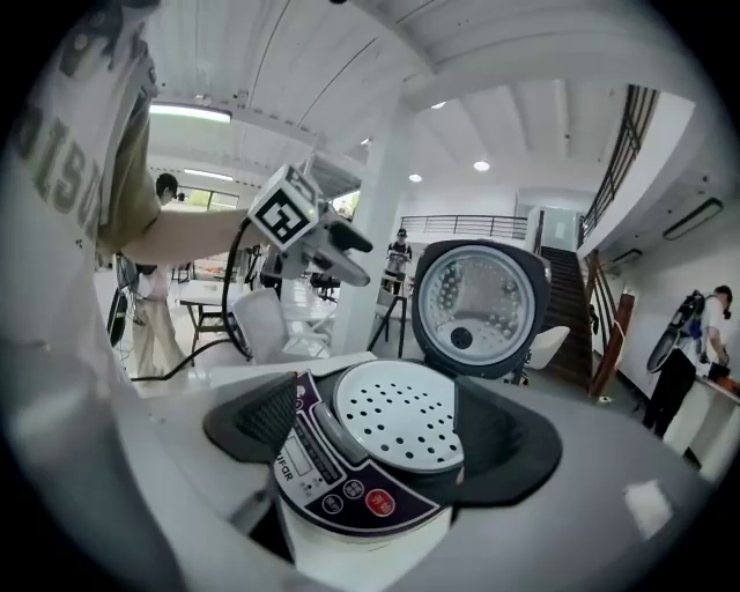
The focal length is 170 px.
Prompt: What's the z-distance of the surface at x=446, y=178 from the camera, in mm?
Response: Estimated at 5624 millimetres.

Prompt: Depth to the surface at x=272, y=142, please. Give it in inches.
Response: Estimated at 83.3 inches.

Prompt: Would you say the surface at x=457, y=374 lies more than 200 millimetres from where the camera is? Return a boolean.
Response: True

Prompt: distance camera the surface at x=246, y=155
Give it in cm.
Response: Somewhere near 244.2 centimetres.

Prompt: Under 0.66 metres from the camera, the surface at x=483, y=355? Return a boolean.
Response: True

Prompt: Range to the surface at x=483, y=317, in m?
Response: Somewhere near 0.299 metres.

